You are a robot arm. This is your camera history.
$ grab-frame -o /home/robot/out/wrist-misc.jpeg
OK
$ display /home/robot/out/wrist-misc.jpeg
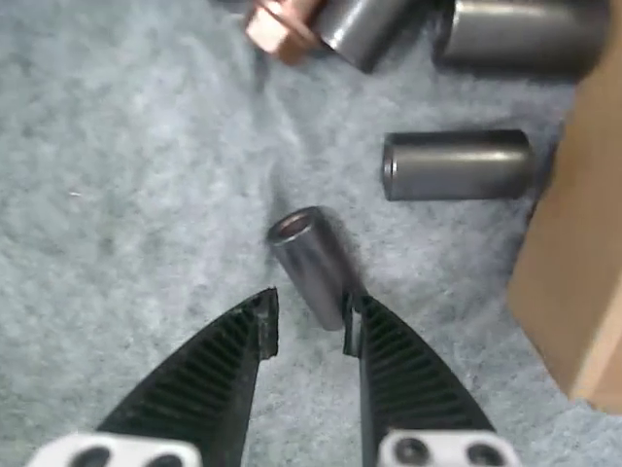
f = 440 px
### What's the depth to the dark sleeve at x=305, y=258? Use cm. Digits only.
13.2

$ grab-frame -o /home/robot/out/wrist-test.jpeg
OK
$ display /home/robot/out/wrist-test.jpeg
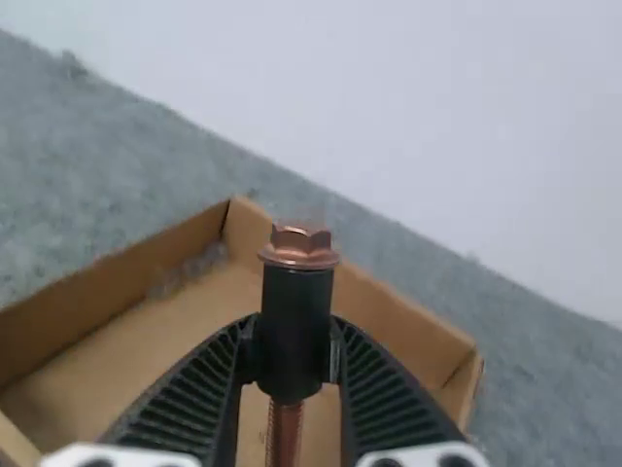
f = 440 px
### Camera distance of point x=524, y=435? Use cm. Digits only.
27.1

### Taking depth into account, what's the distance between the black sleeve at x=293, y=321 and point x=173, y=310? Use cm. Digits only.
16.8

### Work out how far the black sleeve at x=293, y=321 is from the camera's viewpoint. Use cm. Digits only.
11.6

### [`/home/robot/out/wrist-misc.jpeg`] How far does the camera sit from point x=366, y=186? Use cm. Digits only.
14.2

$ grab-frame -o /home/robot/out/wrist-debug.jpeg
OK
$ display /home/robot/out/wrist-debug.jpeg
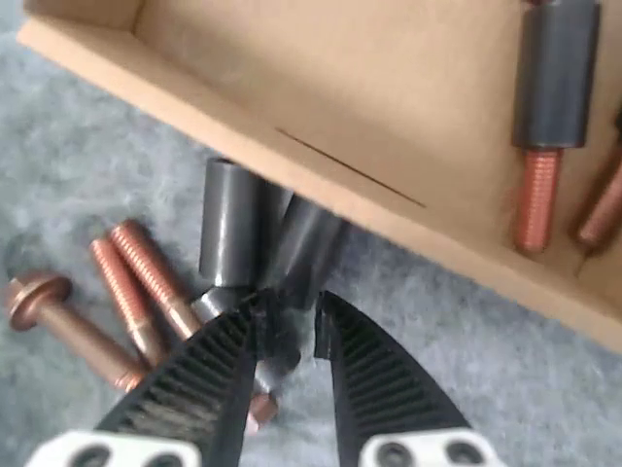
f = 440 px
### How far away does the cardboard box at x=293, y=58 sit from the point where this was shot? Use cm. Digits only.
13.5

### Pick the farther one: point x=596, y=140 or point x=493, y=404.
point x=493, y=404

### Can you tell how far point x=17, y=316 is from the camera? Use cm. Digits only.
14.7

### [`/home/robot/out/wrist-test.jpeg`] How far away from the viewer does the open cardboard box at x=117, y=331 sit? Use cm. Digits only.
24.7

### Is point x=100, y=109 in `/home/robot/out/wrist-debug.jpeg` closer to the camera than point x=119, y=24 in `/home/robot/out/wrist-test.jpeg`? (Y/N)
Y

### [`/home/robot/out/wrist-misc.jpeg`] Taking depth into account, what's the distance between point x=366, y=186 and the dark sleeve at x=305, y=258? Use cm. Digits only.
3.2

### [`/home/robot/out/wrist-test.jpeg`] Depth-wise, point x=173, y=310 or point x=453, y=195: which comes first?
point x=173, y=310

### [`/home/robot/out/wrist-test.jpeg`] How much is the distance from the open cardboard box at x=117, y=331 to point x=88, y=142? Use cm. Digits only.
21.1

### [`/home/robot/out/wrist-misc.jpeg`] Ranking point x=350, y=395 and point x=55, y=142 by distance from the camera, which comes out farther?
point x=350, y=395

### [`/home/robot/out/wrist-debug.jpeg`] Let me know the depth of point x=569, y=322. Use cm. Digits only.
10.2

